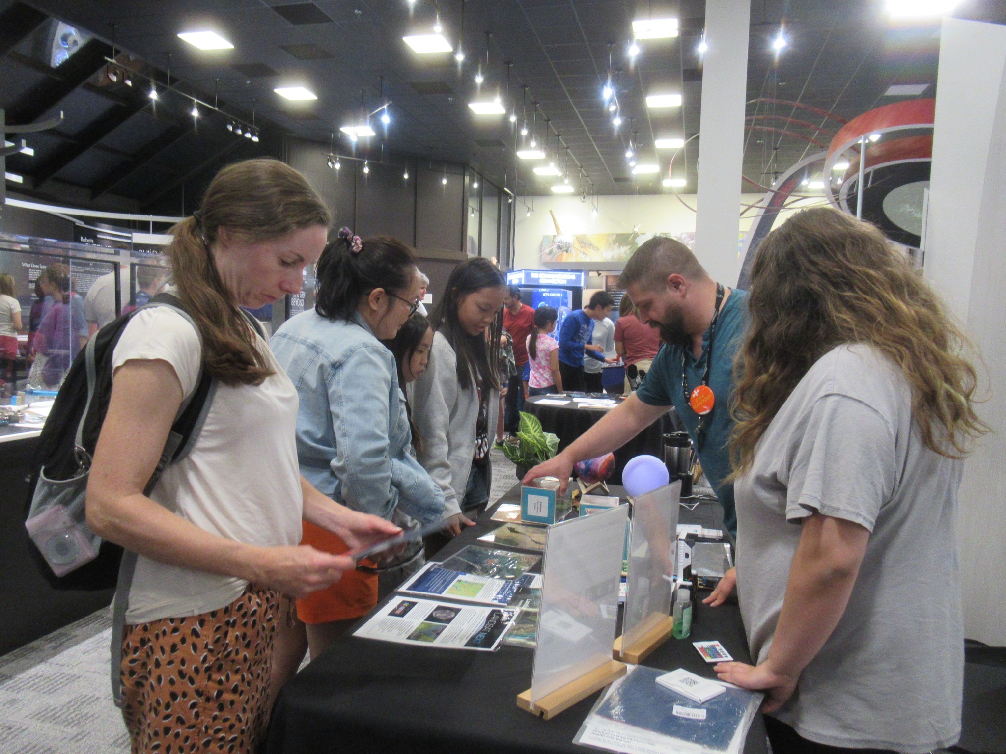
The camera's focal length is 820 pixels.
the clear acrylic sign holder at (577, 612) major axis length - 34 centimeters
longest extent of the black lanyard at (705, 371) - 42 centimeters
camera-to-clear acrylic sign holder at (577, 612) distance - 132 centimeters
